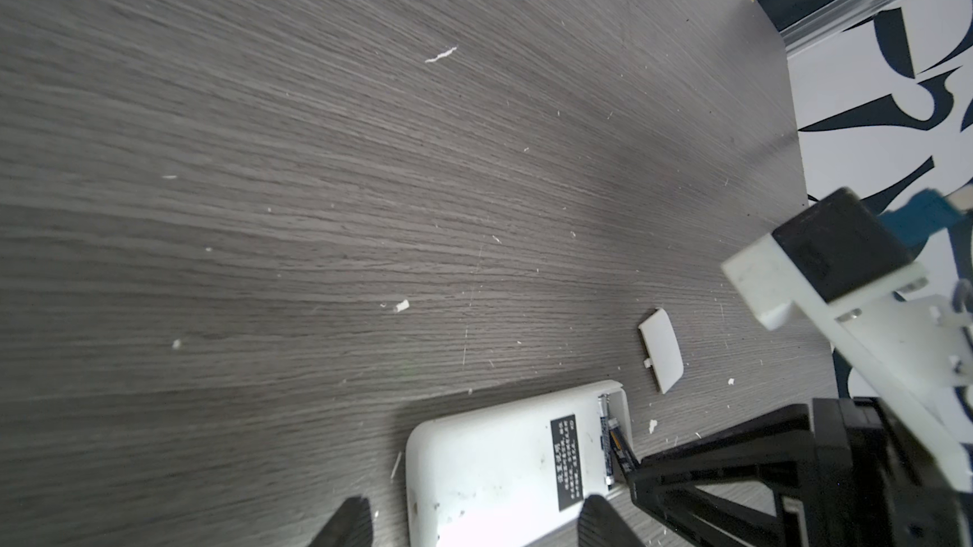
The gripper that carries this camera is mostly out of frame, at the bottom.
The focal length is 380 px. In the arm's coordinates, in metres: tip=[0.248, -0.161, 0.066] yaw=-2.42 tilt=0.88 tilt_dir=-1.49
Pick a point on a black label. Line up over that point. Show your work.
Black label: at (564, 428)
Where the gripper would land: (375, 481)
Error right in the picture ≈ 0.082 m
Error up in the picture ≈ 0.014 m
Picture right, in the arm's axes = (cos(yaw), sin(yaw)) = (cos(-2.42), sin(-2.42)) = (-0.751, -0.661)
Picture up, in the arm's axes = (-sin(yaw), cos(yaw)) = (0.661, -0.751)
Move = error right × picture right + error up × picture up = 0.082 × (-0.751, -0.661) + 0.014 × (0.661, -0.751) = (-0.052, -0.065) m
Target = tip + move = (0.248, -0.161) + (-0.052, -0.065) = (0.196, -0.226) m
Distance to move = √((-0.052)² + (-0.065)²) = 0.083 m
Lined up before moving (within 0.02 m)? 0.083 ≥ 0.02, so no
